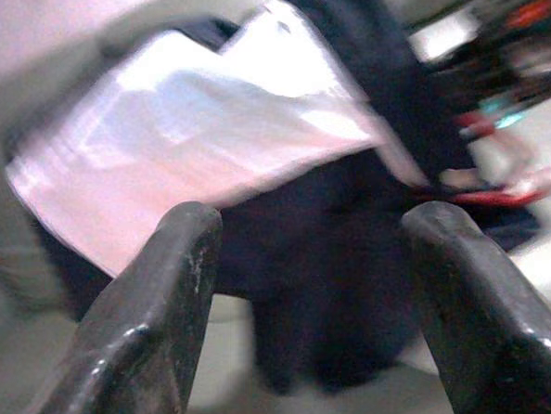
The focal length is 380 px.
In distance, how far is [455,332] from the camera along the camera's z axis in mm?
71

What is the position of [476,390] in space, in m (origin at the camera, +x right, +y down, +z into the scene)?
(0.036, 0.033, 0.066)

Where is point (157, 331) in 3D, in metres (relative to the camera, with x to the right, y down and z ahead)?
(-0.018, 0.019, 0.057)

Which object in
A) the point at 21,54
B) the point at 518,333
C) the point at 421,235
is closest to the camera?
the point at 518,333

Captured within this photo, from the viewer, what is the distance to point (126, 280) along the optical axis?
6.5 centimetres

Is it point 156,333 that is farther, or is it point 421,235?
point 421,235

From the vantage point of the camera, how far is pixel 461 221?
83 mm

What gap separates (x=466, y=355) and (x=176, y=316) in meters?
0.052

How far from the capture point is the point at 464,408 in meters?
0.071

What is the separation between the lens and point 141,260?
69mm

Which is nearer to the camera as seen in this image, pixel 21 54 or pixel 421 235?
pixel 421 235

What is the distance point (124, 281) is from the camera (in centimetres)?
6.5

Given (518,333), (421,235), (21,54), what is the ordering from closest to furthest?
1. (518,333)
2. (421,235)
3. (21,54)

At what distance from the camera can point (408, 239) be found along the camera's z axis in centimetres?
9.4

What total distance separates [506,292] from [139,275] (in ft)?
0.202

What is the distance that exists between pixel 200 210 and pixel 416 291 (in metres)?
0.057

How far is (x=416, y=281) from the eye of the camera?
0.300 ft

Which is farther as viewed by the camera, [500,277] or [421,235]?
[421,235]

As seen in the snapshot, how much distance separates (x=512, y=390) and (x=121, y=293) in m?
0.064

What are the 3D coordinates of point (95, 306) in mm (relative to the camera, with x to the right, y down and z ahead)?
(-30, 16, 63)

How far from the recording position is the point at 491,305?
0.061m
